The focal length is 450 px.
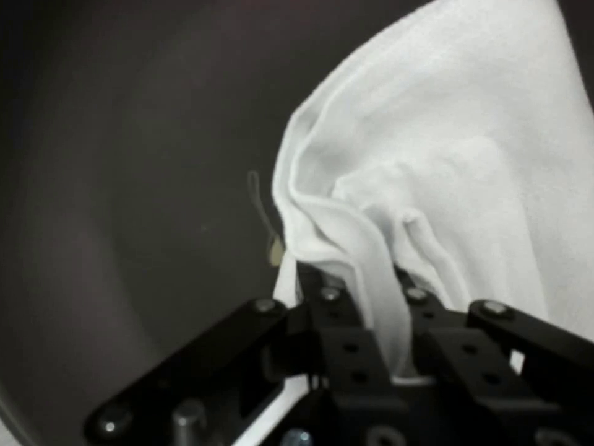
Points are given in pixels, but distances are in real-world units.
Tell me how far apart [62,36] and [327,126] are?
0.10m

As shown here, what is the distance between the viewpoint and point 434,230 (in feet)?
0.55

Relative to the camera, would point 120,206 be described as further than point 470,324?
Yes

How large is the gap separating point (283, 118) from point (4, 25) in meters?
0.10

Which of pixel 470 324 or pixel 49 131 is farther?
pixel 49 131

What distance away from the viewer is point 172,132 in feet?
0.60

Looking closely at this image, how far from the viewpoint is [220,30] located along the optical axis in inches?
6.43

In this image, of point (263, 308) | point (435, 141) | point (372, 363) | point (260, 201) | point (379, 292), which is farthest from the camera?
point (260, 201)

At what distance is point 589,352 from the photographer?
11.1 centimetres

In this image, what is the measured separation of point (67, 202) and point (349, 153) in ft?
0.41

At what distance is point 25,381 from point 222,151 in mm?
131

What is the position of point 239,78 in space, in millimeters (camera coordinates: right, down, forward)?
(-22, -55, 171)

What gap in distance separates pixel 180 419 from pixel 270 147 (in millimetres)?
118

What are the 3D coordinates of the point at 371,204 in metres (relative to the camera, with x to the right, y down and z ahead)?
(0.026, -0.007, 0.161)

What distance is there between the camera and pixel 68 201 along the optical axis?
0.20 meters

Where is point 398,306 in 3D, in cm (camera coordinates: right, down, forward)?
(2.8, 2.3, 13.0)

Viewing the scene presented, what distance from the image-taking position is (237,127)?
0.587 ft

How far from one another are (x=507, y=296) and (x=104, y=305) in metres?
0.18

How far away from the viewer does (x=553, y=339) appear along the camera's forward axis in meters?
0.12

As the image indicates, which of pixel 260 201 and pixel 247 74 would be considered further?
pixel 260 201

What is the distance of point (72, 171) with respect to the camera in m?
0.19

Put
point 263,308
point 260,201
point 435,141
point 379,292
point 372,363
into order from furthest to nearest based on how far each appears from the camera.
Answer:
point 260,201
point 435,141
point 379,292
point 263,308
point 372,363

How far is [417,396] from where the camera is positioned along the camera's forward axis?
94 mm
